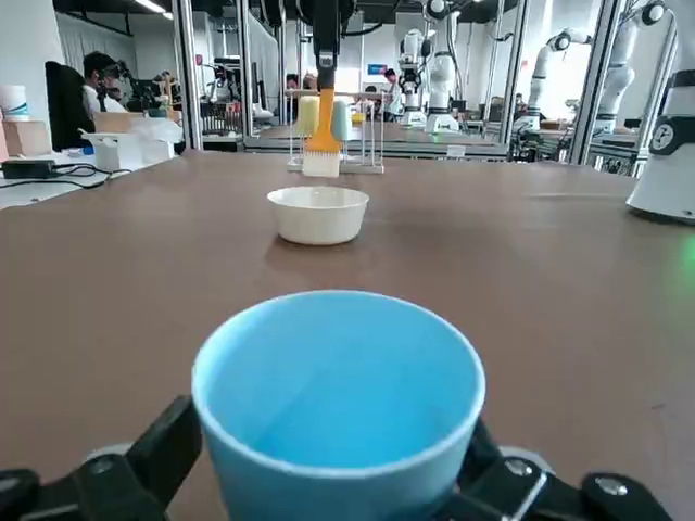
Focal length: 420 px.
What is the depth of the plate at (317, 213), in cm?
46.8
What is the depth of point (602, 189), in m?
0.866
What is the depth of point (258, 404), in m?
0.144
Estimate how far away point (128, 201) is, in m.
0.651
